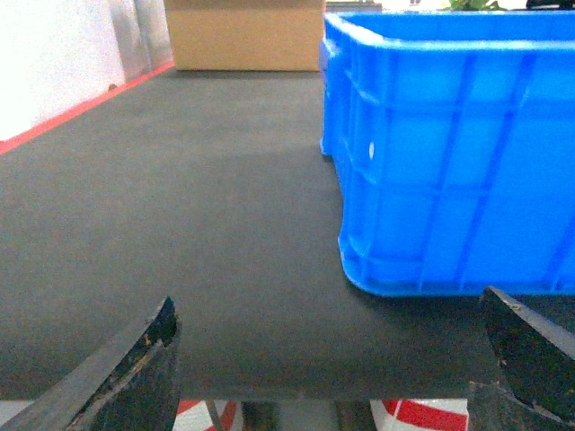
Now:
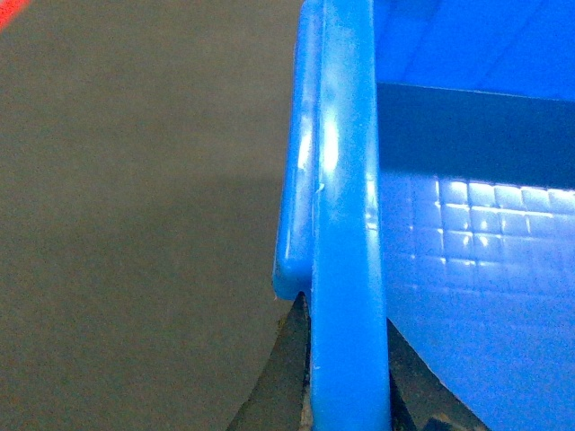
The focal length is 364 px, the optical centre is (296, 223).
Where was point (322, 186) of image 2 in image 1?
out of view
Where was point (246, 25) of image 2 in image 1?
[262, 97]
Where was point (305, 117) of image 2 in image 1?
moved
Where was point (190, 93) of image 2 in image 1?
[228, 121]
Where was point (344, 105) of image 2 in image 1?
out of view
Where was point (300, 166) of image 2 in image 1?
moved
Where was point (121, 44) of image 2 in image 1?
[176, 107]
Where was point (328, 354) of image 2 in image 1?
moved
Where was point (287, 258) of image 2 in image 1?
moved
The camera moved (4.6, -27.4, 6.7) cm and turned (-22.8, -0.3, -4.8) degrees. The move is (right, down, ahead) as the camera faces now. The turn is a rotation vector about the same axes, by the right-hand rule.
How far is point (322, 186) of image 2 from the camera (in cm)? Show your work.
Match in image 1: out of view, so can't triangulate
Depth by eye ≈ 8.3 cm
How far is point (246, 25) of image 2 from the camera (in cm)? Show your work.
Match in image 1: (262, 97)
Lens distortion: small
Corrected for the turn = (262, 97) rotated by (22.8, 0.3, 4.8) degrees = (276, -107)
Parallax in y = -107 - 25 = -132 px
Pixels from centre = -107 - 223 = -330 px
Depth = (focal length * move down - pixels from centre * move ahead) / parallax = (364 * (-27.4) - (-330) * 6.7) / (-132) = (-9973.6 - (-2211)) / (-132) = -7762.6 / (-132) = 58.8 cm
